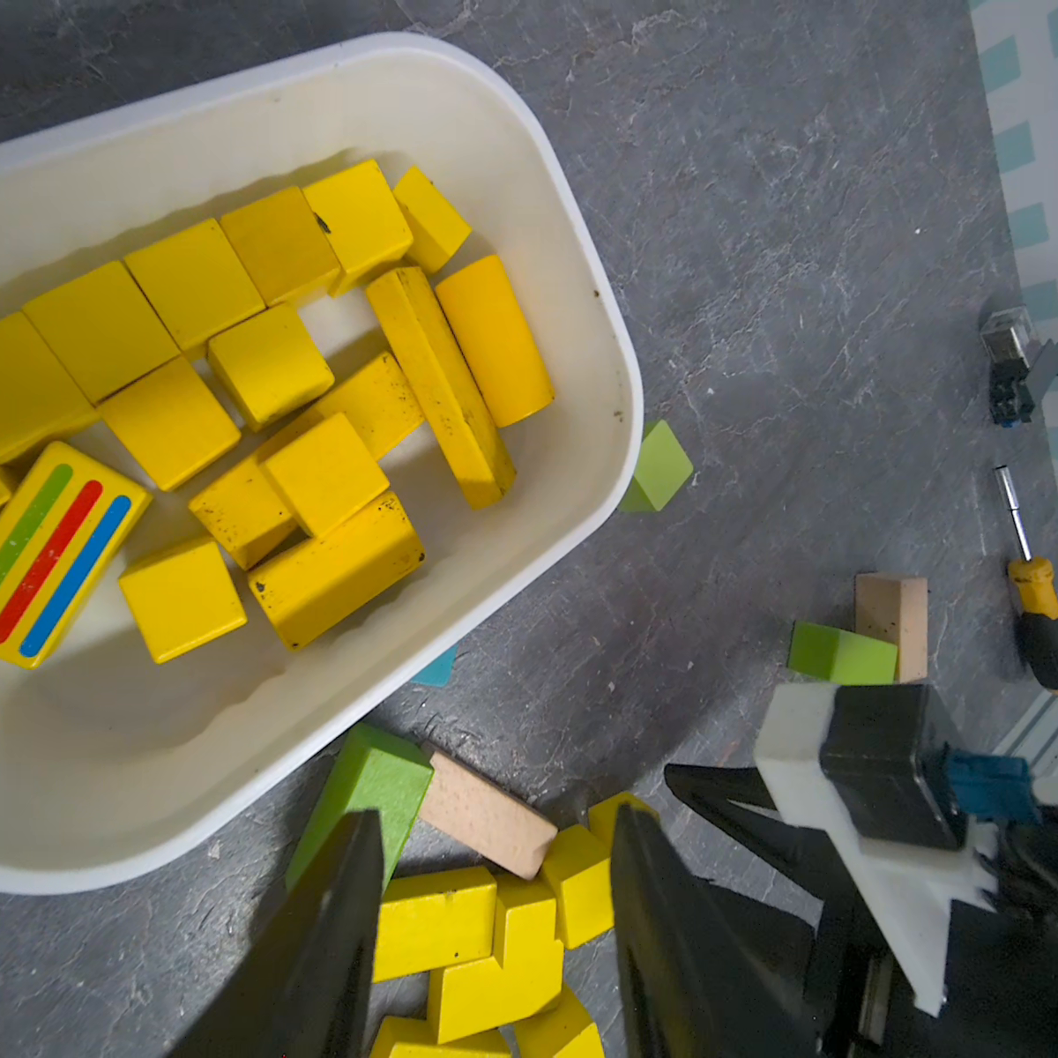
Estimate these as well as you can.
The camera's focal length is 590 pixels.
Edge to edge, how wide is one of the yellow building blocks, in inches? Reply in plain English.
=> I'd say 1.2 in.
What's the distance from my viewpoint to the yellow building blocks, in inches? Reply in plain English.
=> Somewhere near 7.3 in.
